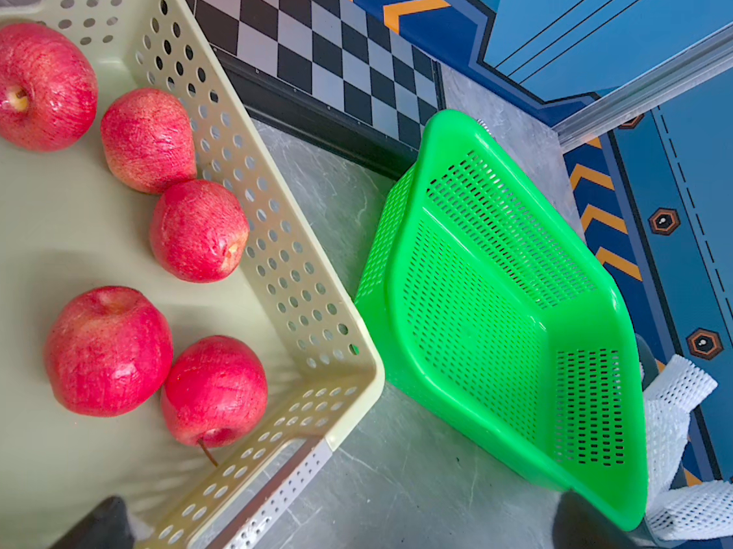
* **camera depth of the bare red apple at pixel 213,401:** 9.4 inches
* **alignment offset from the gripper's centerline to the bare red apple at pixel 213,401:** left: 2.8 inches, down: 3.1 inches
